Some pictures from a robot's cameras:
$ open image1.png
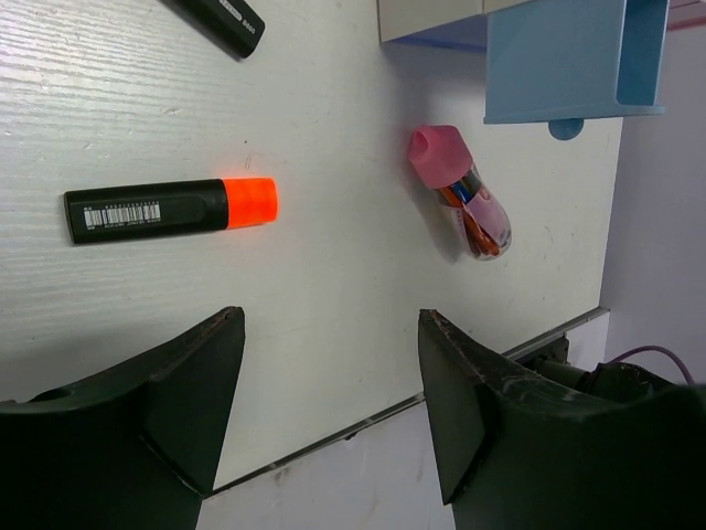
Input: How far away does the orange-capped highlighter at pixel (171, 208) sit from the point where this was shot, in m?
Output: 0.213
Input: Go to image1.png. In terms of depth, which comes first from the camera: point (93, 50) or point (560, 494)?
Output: point (560, 494)
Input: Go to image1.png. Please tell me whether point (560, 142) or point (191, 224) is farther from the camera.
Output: point (560, 142)
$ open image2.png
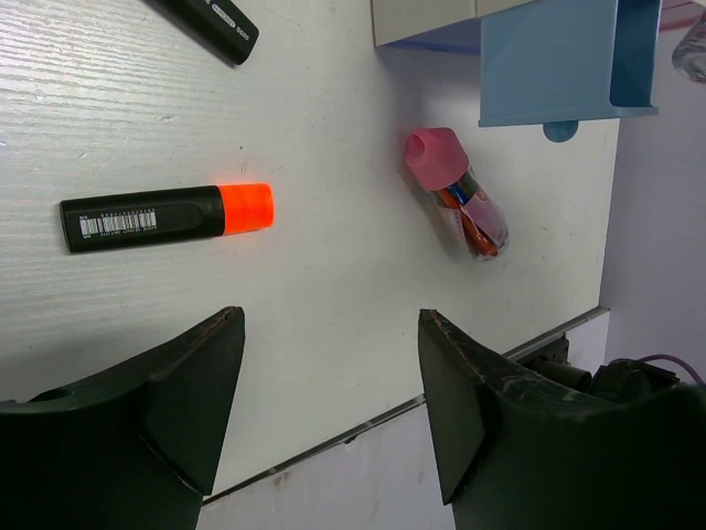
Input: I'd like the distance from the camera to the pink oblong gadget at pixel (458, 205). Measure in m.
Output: 0.344
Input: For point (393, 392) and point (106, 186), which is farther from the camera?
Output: point (393, 392)
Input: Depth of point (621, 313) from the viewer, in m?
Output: 0.732
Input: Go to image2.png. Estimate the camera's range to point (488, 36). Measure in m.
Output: 0.246
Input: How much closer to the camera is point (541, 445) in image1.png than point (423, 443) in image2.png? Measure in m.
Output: 0.357
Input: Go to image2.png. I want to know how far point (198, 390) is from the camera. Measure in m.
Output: 0.105
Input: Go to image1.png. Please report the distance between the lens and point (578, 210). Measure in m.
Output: 0.594
